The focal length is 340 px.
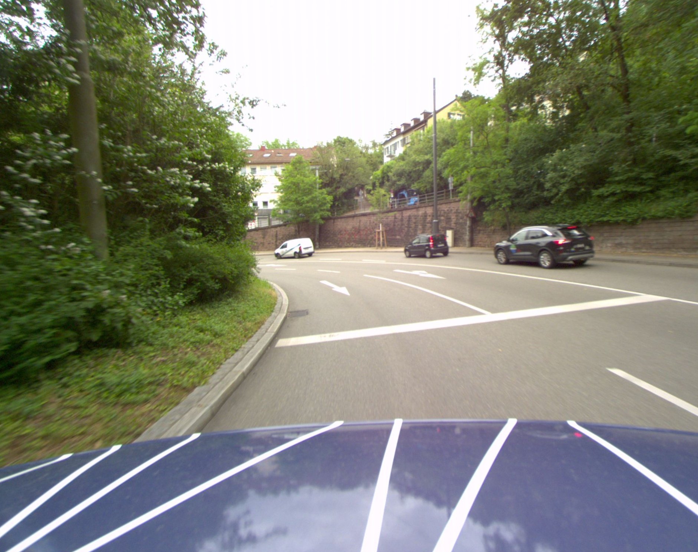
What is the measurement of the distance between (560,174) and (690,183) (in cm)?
627

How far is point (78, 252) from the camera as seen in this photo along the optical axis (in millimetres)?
5444

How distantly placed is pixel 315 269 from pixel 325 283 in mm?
8016

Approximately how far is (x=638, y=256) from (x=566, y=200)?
5.29m

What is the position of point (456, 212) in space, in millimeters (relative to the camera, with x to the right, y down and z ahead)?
(9096, -5230, 26780)

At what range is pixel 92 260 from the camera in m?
5.32

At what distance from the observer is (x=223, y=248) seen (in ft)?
32.9

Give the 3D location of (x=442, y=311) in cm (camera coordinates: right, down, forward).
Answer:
(221, 83, 760)

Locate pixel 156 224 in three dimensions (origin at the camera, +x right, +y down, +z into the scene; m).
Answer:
(-3.70, -1.05, 7.28)

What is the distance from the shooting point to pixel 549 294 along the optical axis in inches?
322

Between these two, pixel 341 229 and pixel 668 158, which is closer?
pixel 668 158

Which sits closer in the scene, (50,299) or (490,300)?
(50,299)

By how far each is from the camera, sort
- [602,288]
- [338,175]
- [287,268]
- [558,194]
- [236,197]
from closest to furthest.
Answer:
1. [602,288]
2. [236,197]
3. [558,194]
4. [287,268]
5. [338,175]

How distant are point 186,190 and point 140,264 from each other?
178 centimetres

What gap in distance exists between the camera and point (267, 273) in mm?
25113

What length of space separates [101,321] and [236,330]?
8.93ft

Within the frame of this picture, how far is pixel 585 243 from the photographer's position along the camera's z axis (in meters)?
10.4

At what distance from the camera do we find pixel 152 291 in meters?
5.98

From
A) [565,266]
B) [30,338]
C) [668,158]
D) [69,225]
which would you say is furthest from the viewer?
[668,158]

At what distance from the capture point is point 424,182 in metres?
40.0

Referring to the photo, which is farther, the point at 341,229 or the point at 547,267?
the point at 341,229

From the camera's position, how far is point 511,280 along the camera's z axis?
10.9m

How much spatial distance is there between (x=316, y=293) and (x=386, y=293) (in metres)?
2.96
